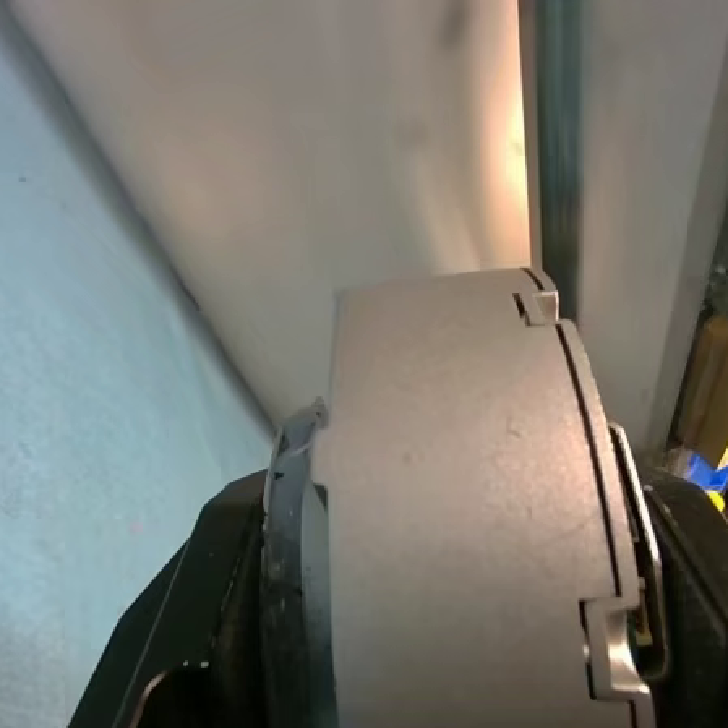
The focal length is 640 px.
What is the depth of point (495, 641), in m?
0.061
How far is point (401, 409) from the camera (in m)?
0.072
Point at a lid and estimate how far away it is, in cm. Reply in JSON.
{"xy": [466, 503], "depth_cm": 6.5}
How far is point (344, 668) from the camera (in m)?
0.061
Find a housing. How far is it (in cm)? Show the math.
Position in the image: (458, 535)
Edges: (329, 550), (627, 518)
Span in pixels = √((627 - 329)² + (550 - 518)²) = 300 px
Physical span ≈ 3.1 cm
Distance = focal length × physical span / span in pixels = 640 × 3.1 / 300 = 6.6 cm
